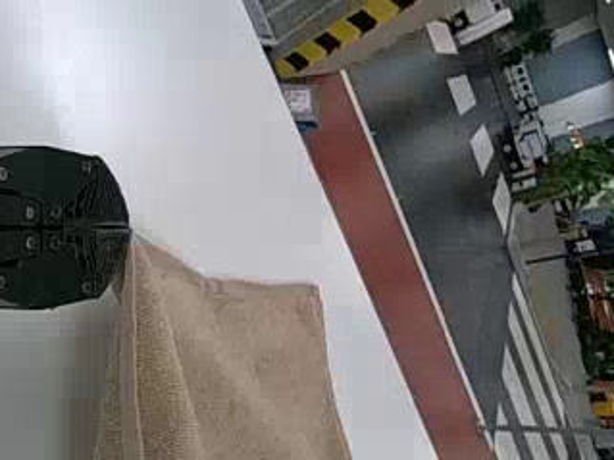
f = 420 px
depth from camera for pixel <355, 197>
2.571m.
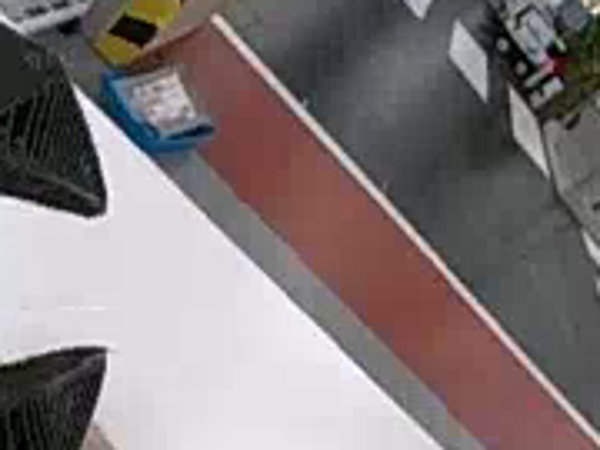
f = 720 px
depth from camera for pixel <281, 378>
0.426m.
